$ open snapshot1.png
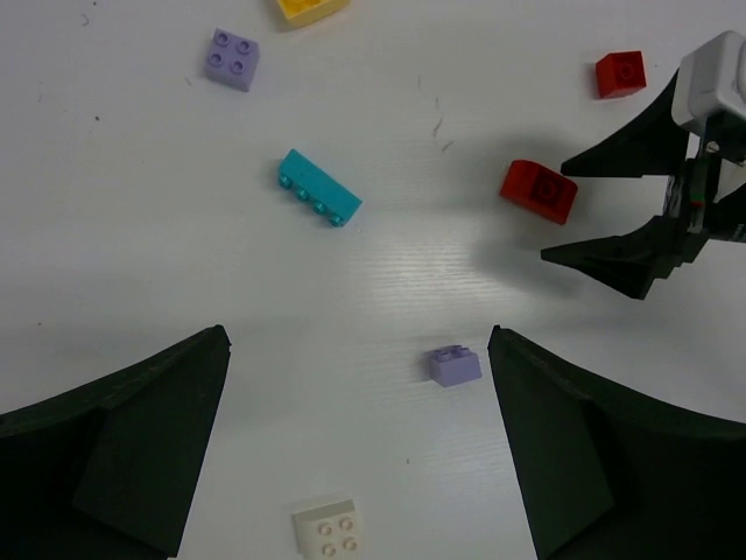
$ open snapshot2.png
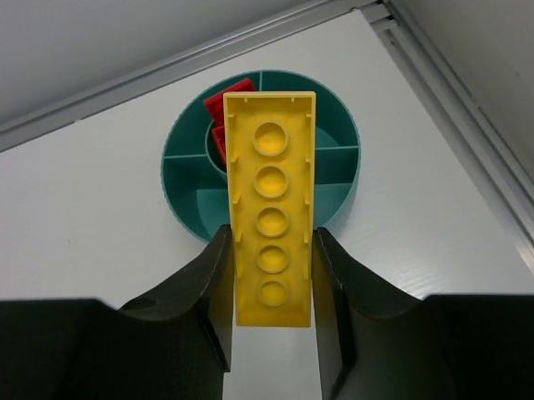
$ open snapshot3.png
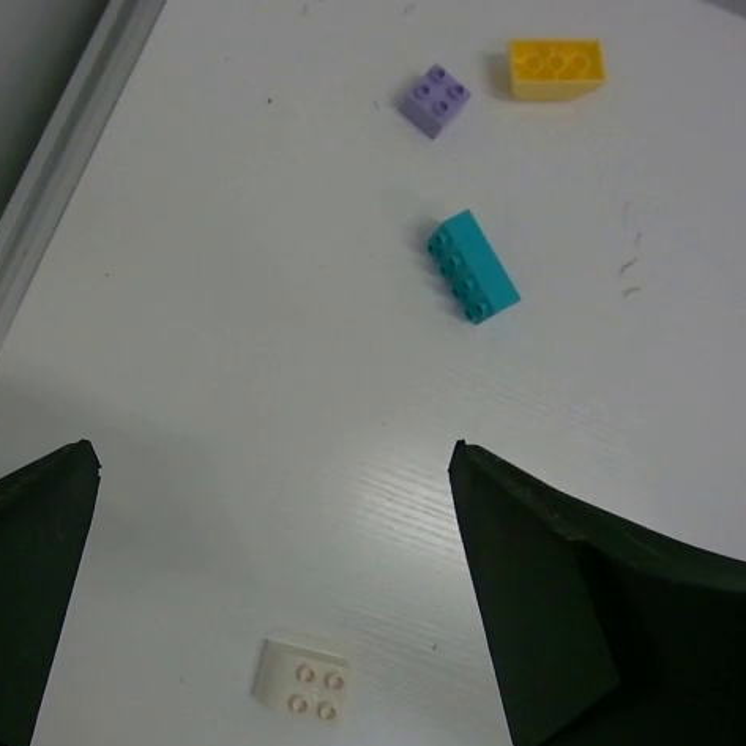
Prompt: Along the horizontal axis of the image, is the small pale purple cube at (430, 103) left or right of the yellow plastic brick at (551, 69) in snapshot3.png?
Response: left

